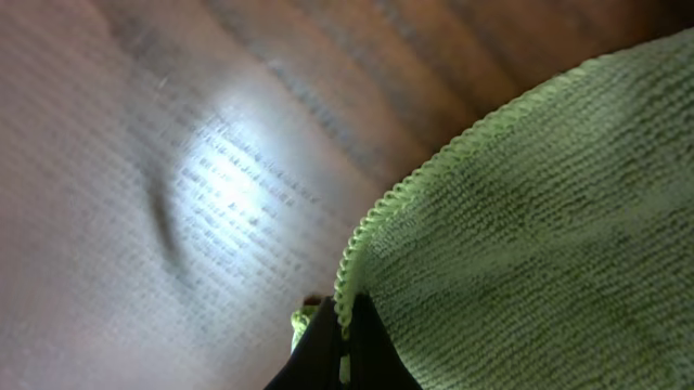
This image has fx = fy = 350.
the spot at (x=235, y=282) range from camera - 10.6 cm.
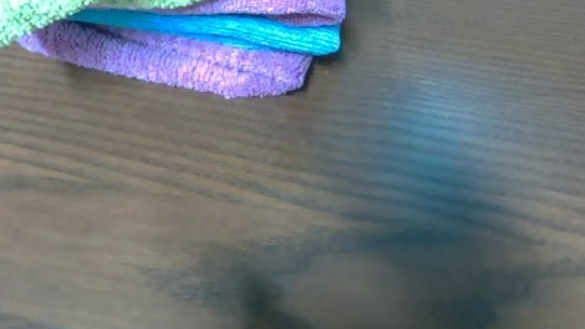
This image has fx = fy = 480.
the spot at (x=78, y=140) range from camera - 22.9 cm.
